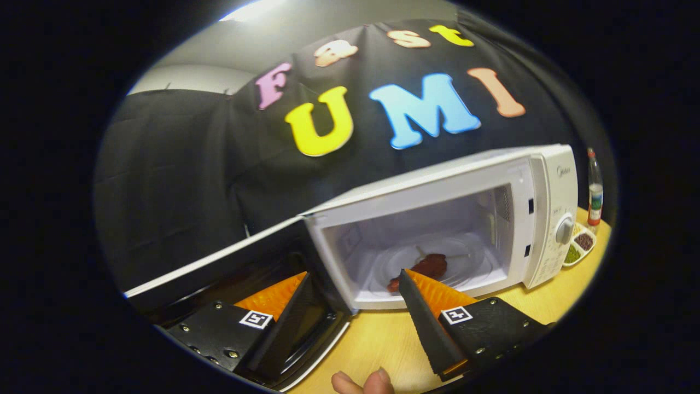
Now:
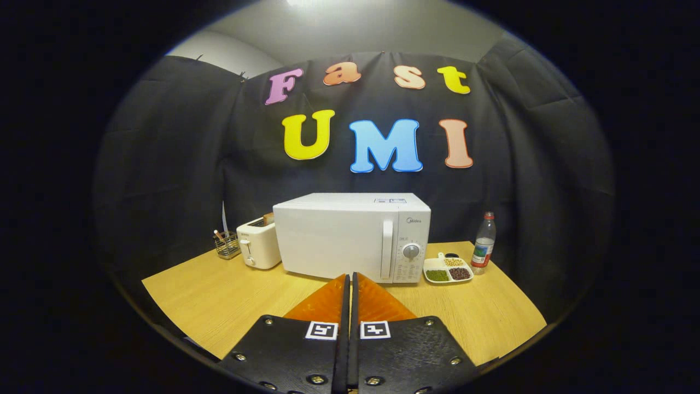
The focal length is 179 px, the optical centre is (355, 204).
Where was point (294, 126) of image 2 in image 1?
[302, 118]
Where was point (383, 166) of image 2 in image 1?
[433, 132]
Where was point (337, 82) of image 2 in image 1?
[334, 60]
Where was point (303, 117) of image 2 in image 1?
[309, 105]
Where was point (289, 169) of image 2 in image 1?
[313, 172]
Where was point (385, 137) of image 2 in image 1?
[419, 97]
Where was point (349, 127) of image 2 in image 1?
[370, 98]
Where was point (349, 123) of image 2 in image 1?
[368, 93]
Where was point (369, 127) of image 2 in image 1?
[396, 91]
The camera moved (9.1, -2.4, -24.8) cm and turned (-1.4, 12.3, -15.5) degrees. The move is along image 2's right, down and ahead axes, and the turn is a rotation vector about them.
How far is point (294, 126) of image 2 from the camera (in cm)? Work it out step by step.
Match in image 1: (302, 118)
Lens distortion: too large to triangulate
Depth ≈ 88.0 cm
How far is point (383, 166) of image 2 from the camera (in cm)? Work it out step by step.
Match in image 1: (433, 132)
Lens distortion: too large to triangulate
Depth ≈ 82.8 cm
